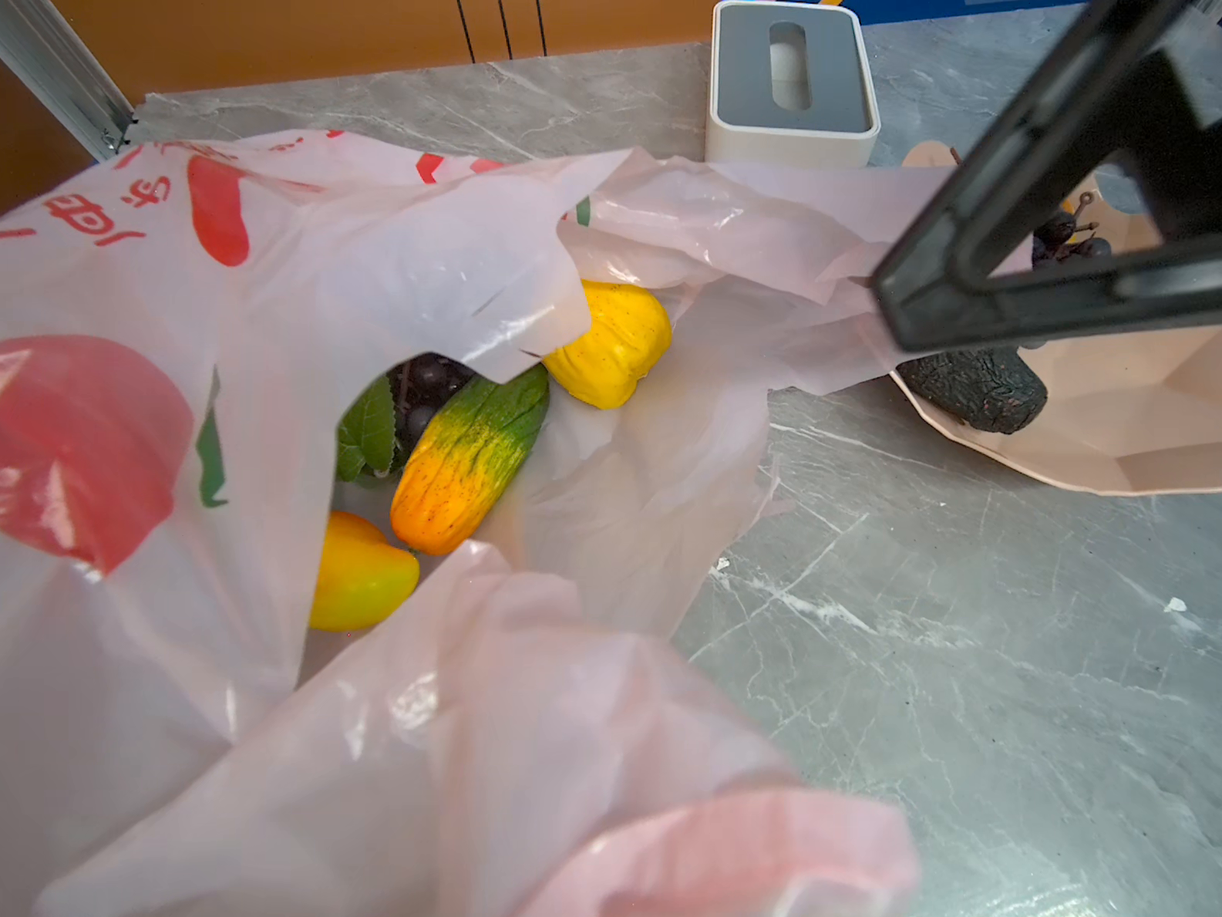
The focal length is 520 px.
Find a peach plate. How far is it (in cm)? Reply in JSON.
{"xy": [1156, 396], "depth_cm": 32.2}
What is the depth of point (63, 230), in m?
0.144
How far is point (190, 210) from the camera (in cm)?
15.9
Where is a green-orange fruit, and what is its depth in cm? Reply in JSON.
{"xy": [472, 451], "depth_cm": 25.9}
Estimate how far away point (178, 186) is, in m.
0.160
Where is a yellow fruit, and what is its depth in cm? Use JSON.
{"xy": [605, 361], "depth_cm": 27.8}
